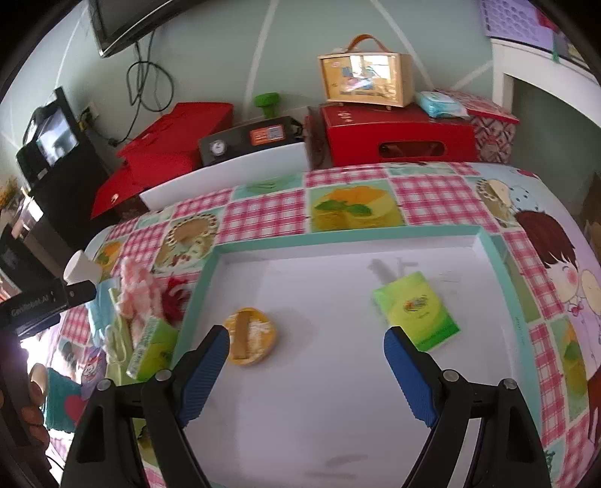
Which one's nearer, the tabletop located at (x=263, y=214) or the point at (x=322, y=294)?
point at (x=322, y=294)
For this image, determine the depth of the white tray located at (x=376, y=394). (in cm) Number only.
14
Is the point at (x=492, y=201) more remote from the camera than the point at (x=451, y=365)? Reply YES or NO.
YES
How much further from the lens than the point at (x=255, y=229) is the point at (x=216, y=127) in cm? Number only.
15
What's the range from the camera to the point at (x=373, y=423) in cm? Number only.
13
